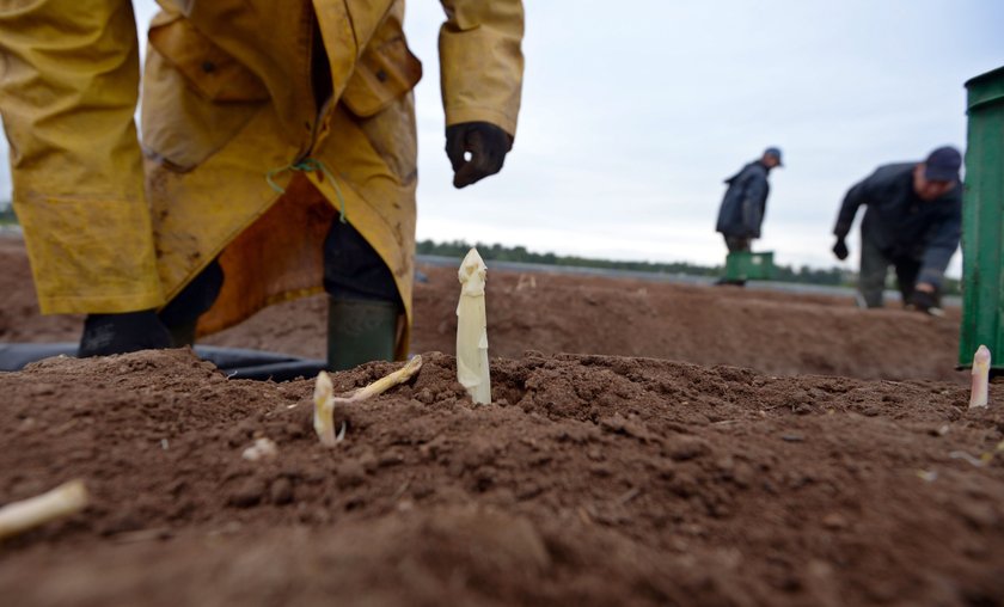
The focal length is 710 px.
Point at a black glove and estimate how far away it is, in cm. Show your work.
Position in the image: (122, 333)
Endpoints: (80, 338), (166, 329)
Apparent size = √((166 − 80)² + (338 − 329)²) = 86 px
Physical size ≈ 17.2 cm
Depth = focal length × physical size ÷ apparent size = 710 × 17.2 ÷ 86 = 142.0 cm
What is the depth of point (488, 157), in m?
1.490
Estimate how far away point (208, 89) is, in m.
1.521
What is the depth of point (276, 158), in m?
1.587
